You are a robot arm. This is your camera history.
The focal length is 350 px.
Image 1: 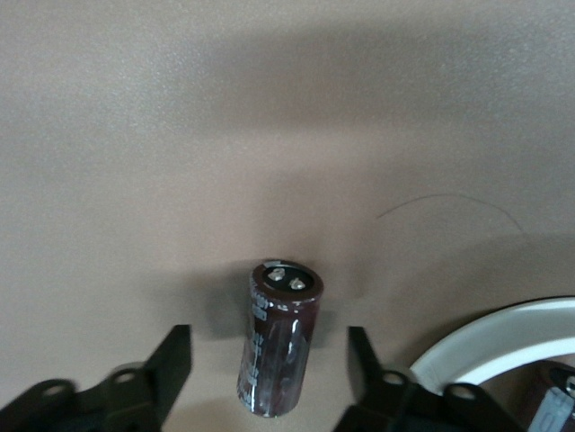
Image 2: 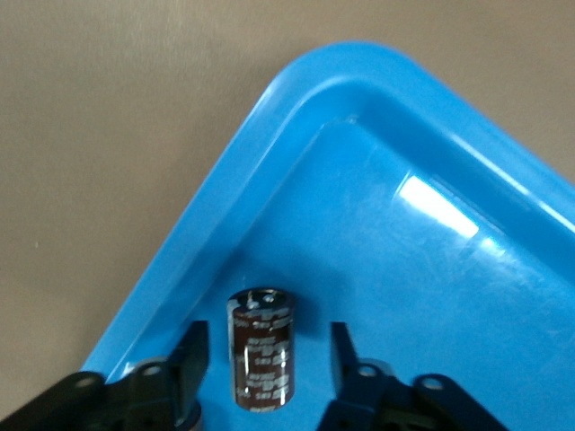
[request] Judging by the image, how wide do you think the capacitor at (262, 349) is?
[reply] 26 mm.
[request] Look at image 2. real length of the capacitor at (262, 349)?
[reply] 50 mm.
